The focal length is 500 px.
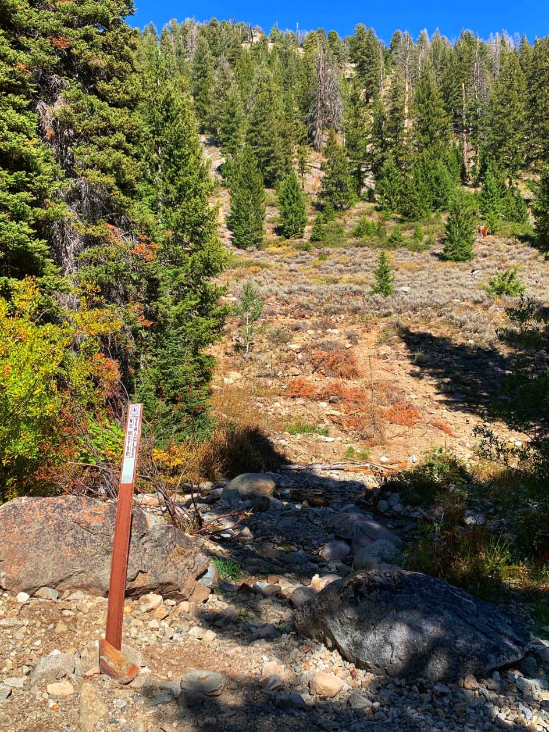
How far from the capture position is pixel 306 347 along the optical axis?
65.7ft

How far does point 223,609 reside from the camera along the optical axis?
5241 millimetres

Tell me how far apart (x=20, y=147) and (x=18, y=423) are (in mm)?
6556

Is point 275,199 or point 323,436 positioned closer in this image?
point 323,436

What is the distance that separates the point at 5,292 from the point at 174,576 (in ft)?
24.6

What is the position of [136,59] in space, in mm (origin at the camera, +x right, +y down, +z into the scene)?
(-3523, -7836, 12685)

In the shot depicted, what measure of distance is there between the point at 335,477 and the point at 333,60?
81.4m

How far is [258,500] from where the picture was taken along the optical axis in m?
8.73

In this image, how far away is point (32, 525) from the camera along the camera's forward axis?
4.84 m

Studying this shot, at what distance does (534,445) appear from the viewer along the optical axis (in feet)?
26.0

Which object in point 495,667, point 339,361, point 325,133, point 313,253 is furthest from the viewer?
point 325,133

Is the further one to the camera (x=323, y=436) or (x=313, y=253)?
(x=313, y=253)

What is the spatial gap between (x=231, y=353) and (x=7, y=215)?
11190 mm

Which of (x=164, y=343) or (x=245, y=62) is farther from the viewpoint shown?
(x=245, y=62)

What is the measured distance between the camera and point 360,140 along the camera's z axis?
54942 millimetres

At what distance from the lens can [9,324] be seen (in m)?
6.10

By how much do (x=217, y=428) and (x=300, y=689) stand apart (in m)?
8.83

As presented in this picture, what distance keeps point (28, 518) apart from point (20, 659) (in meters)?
1.24

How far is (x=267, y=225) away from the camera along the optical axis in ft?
149

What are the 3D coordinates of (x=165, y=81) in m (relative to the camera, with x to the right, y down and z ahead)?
(-3.24, -8.47, 14.78)

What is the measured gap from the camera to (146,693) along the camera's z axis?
3.88m

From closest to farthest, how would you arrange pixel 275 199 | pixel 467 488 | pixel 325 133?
1. pixel 467 488
2. pixel 275 199
3. pixel 325 133

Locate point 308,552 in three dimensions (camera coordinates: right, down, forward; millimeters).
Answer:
(481, 2630, 7123)
